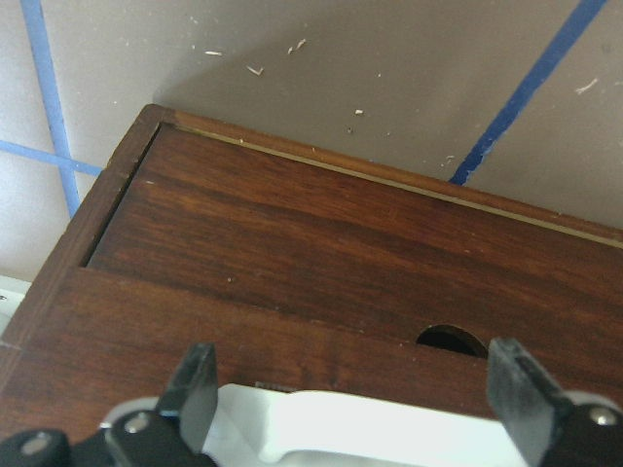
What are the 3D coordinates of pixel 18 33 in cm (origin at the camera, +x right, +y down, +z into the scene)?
(-15.3, -10.1, 23.0)

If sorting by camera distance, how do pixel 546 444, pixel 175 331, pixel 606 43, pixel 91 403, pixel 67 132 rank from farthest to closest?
pixel 67 132
pixel 606 43
pixel 175 331
pixel 91 403
pixel 546 444

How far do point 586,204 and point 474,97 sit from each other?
0.106m

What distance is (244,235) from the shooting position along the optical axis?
0.697 feet

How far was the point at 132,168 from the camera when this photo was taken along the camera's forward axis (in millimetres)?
220

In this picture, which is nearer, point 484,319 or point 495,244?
point 484,319

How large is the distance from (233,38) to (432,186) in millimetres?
134

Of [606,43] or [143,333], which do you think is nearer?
[143,333]

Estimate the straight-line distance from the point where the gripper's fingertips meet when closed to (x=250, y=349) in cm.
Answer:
3.9

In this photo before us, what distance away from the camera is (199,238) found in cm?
20.5

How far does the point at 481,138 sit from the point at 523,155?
2.6 centimetres

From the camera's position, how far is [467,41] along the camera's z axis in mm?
204

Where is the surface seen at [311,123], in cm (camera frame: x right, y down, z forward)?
(-0.4, -6.0, 25.1)

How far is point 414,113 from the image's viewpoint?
0.237 metres

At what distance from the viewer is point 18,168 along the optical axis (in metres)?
0.310

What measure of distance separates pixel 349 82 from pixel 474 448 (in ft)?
0.573

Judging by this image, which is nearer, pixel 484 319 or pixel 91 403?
pixel 91 403

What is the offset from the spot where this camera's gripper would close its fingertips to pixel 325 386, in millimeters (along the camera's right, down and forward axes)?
(-9, 24, 25)

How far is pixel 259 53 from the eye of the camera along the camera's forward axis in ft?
0.729

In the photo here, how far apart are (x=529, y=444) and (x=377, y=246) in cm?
12.7

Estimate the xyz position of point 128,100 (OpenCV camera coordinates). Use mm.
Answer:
(-107, -74, 254)

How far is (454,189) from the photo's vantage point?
0.267 meters

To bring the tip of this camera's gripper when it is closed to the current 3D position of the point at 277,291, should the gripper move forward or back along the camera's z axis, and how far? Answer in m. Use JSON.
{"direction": "forward", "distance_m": 0.039}

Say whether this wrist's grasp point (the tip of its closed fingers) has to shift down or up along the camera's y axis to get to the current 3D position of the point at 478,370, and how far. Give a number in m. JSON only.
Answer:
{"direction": "down", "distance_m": 0.021}

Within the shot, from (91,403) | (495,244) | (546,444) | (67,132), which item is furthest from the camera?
(67,132)

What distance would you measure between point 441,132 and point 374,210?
55 mm

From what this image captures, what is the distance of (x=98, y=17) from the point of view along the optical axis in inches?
8.57
